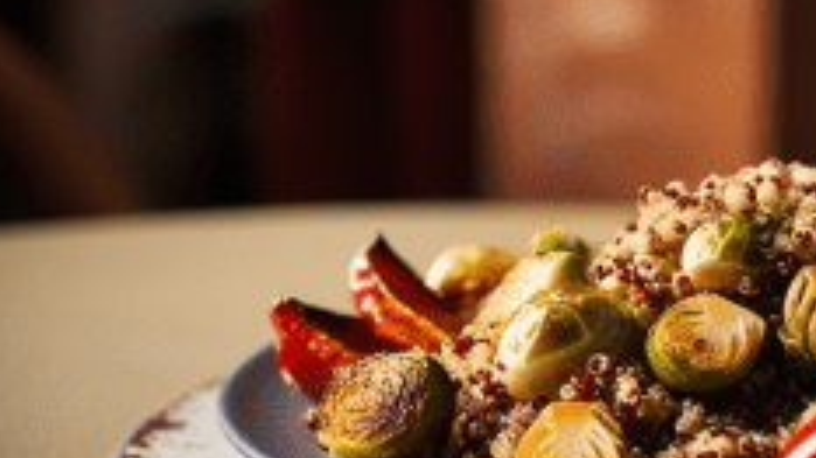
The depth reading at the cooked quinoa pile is 62 cm.
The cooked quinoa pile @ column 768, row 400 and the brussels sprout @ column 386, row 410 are 10 cm apart.
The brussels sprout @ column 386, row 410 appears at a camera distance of 59 cm.
